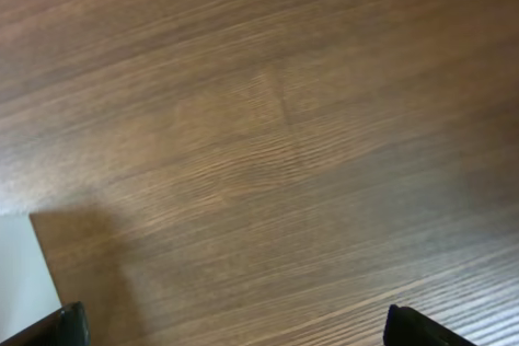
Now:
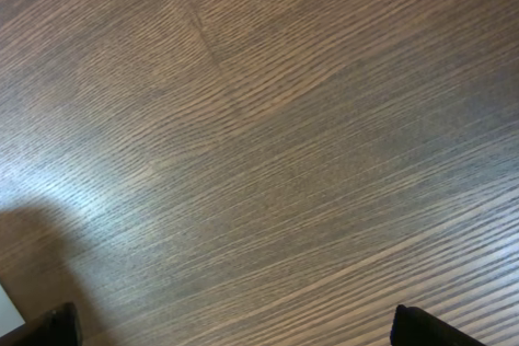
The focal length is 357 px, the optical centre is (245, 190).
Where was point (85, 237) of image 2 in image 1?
[148, 246]
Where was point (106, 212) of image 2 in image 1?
[172, 227]
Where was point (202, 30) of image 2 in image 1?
[282, 98]
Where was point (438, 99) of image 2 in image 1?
[445, 179]
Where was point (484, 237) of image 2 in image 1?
[470, 286]
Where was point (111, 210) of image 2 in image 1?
[177, 226]
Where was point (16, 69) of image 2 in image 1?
[122, 97]
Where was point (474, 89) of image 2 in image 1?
[469, 176]
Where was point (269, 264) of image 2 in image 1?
[306, 289]
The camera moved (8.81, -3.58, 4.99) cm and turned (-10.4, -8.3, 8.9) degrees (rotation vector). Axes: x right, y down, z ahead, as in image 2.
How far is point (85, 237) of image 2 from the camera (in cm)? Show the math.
In image 1: (148, 246)
Lens distortion: small
Without the rotation = (148, 246) rotated by (10.4, 8.3, -8.9) degrees = (207, 190)
Parallax in x = 207 - 85 = 122 px
Pixels from centre = 207 - 245 = -38 px
Depth = (focal length × move right - pixels from centre × move ahead) / parallax = (357 × 8.81 - (-38) × 4.99) / 122 = (3145.17 - (-189.62)) / 122 = 3334.79 / 122 = 27.3 cm
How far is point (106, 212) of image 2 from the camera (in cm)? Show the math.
In image 1: (172, 227)
Lens distortion: small
Without the rotation = (172, 227) rotated by (10.4, 8.3, -8.9) degrees = (226, 169)
Parallax in x = 226 - 106 = 120 px
Pixels from centre = 226 - 245 = -19 px
Depth = (focal length × move right - pixels from centre × move ahead) / parallax = (357 × 8.81 - (-19) × 4.99) / 120 = (3145.17 - (-94.81)) / 120 = 3239.98 / 120 = 27.0 cm
